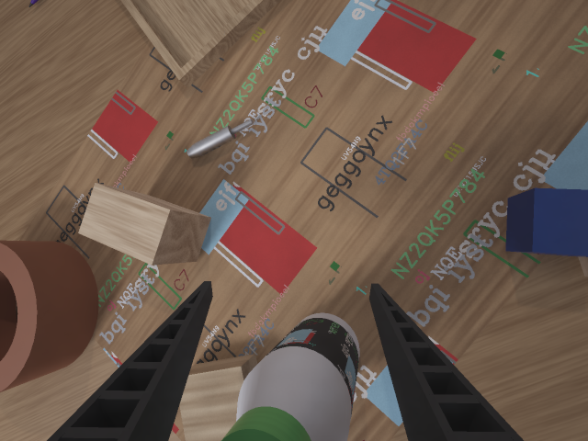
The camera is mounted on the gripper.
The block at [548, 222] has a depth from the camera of 5.9 inches.
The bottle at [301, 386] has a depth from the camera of 4.4 inches.
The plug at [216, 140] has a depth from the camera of 8.9 inches.
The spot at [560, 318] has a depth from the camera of 6.8 inches.
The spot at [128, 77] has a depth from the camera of 10.5 inches.
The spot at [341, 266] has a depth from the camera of 8.1 inches.
